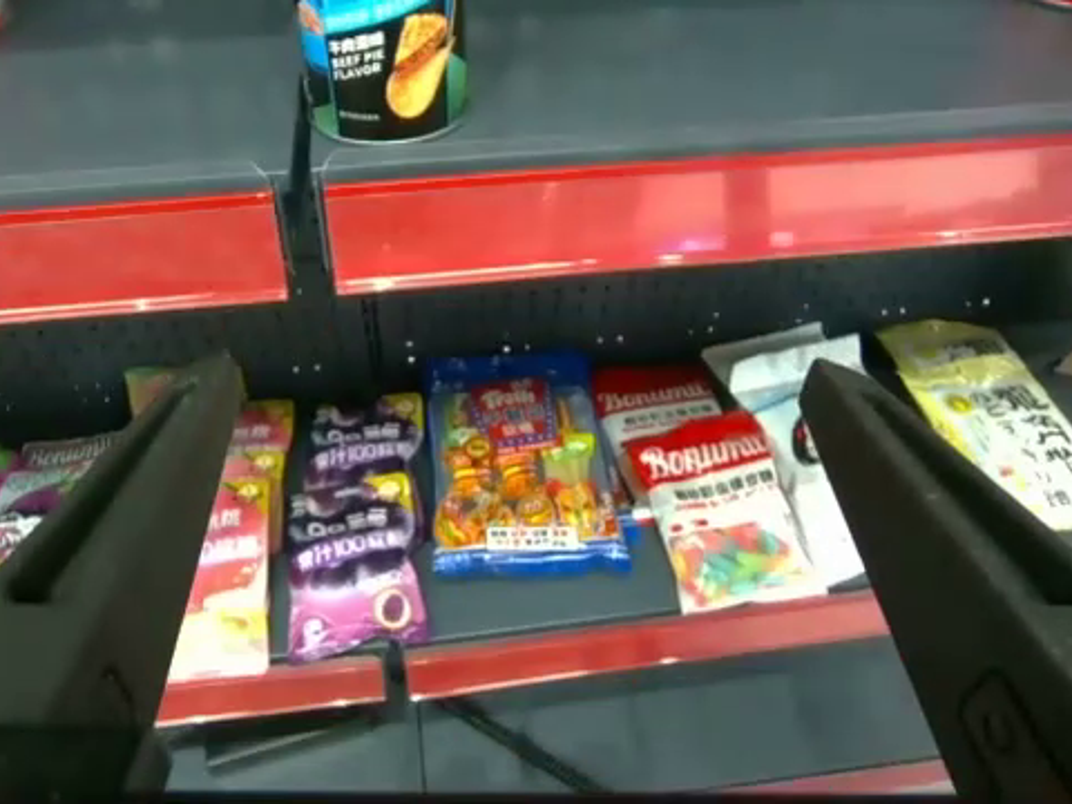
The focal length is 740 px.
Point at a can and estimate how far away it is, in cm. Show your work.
Location: (385, 45)
Endpoints: (304, 71), (465, 71)
Apparent span = 465 - 304 = 161 px
Physical span ≈ 5.9 cm
Depth = focal length * physical span / apparent span = 740 * 5.9 / 161 = 27.1 cm
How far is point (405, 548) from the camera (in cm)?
60.6
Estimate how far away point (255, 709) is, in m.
0.570
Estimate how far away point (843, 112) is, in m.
0.288
